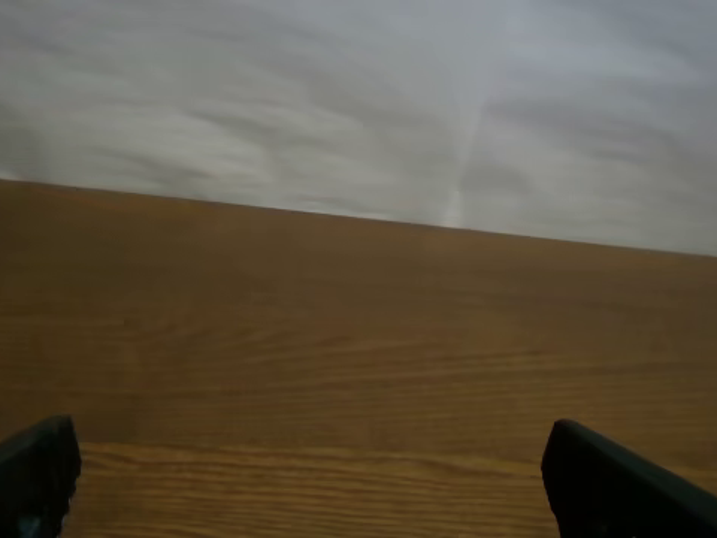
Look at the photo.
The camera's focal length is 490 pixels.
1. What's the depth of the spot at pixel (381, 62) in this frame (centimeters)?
57.6
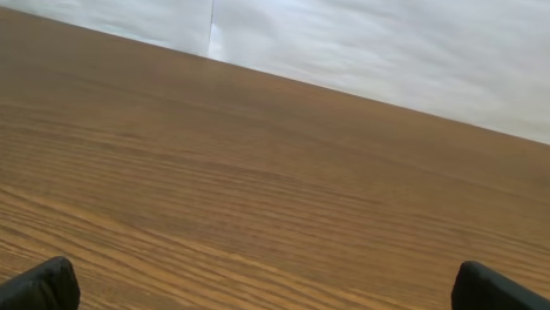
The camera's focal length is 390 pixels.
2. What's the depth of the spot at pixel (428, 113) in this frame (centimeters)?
62.9
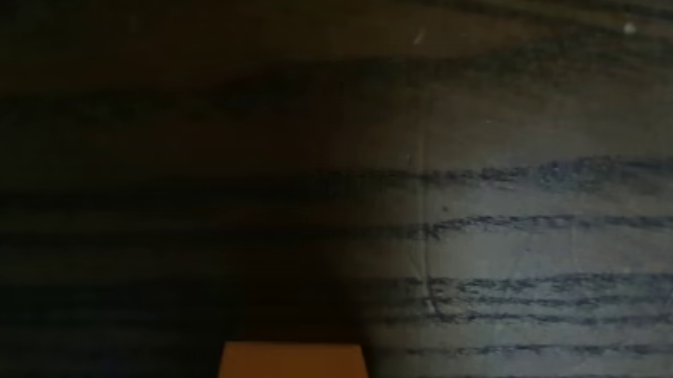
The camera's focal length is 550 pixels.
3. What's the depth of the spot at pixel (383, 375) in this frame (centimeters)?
10.3
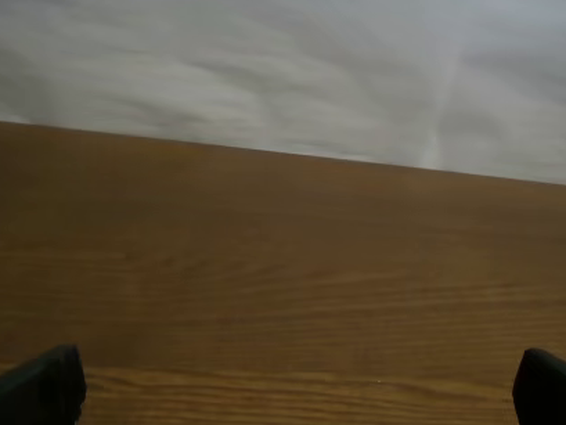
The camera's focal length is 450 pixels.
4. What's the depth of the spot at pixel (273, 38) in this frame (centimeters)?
57.5
